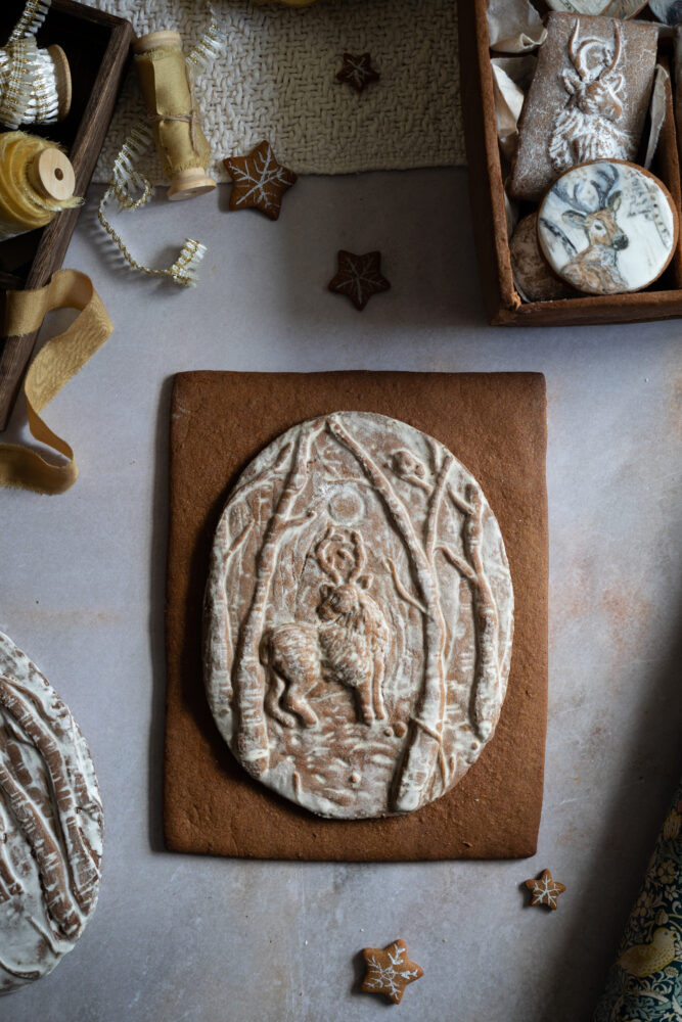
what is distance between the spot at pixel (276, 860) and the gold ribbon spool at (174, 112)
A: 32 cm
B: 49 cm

A

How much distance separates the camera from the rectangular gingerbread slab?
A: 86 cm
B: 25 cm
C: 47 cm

C

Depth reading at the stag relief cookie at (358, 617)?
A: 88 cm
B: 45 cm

B

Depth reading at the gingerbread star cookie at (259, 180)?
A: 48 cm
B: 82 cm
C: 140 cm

A

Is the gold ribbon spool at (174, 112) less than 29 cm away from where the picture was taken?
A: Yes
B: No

B

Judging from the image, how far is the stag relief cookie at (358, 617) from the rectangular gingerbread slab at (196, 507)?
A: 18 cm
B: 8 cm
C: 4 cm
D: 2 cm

B

